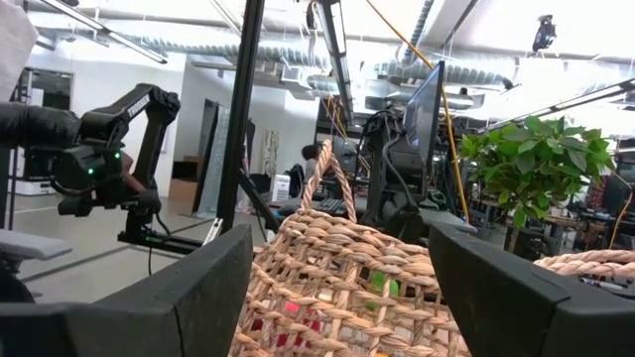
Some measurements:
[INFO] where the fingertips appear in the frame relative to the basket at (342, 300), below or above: above
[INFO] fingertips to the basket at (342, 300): 11.6cm
